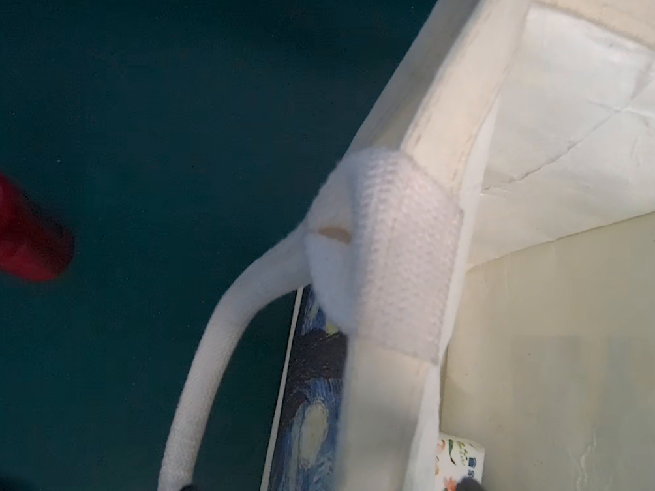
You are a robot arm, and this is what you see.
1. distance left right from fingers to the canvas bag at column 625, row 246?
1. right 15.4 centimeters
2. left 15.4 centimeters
1
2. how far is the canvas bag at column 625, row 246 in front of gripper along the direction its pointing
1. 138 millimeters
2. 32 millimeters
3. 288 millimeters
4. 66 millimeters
1
